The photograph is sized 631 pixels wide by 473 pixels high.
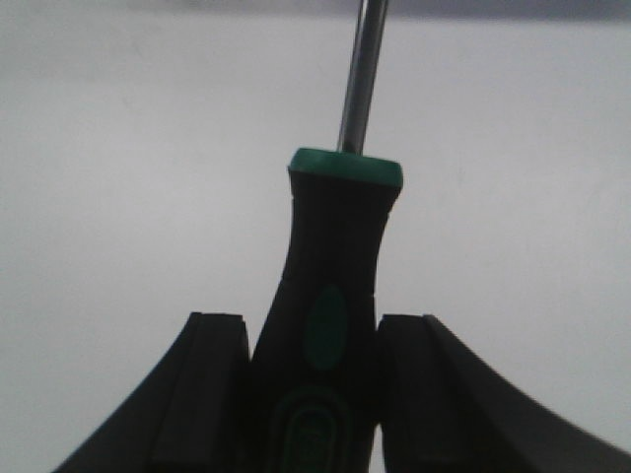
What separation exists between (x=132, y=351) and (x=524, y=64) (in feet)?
1.410

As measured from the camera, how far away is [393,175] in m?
0.101

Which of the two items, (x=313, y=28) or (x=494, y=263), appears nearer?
(x=494, y=263)

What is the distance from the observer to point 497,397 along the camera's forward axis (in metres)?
0.078

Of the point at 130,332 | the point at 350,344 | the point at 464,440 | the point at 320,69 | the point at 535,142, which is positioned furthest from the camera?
the point at 320,69

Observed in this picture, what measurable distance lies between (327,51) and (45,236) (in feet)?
1.028

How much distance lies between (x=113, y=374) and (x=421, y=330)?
1.107 feet

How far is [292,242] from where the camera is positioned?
103 mm

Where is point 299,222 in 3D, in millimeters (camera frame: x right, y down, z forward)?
(-3, 0, 102)

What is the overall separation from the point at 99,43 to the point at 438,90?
1.155 feet

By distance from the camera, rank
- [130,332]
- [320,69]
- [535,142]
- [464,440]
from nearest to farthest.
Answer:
[464,440]
[130,332]
[535,142]
[320,69]

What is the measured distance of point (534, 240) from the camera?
1.295 feet

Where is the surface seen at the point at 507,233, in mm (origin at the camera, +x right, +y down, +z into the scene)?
(157, 11, 399)

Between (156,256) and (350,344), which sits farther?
(156,256)

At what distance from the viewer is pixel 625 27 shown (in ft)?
1.556

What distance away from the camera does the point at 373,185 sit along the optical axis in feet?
0.325

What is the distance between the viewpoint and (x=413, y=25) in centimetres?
49.5

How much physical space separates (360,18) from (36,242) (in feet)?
1.299

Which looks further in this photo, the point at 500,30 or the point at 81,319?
the point at 500,30

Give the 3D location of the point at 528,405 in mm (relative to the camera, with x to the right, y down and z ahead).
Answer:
(34, 29, 78)

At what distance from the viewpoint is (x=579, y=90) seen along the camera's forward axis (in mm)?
450

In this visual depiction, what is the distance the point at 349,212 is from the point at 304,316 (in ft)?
0.076

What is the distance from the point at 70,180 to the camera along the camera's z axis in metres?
0.450
